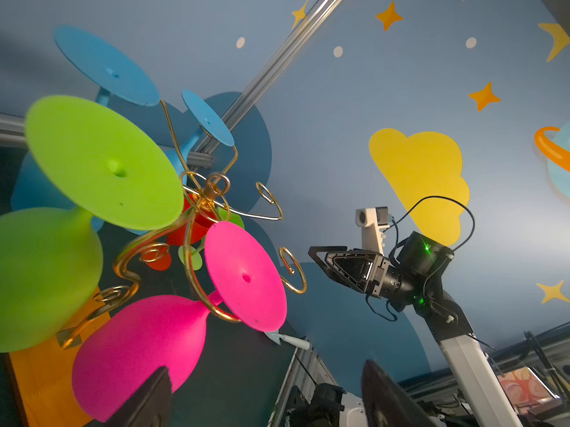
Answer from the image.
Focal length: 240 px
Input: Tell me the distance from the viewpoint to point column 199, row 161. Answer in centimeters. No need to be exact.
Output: 80 cm
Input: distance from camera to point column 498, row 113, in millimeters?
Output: 654 mm
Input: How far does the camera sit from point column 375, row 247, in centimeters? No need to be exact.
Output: 43 cm
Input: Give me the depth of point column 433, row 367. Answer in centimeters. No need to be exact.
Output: 74 cm
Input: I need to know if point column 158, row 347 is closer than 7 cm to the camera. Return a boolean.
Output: false
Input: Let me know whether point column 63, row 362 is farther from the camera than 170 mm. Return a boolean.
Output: true
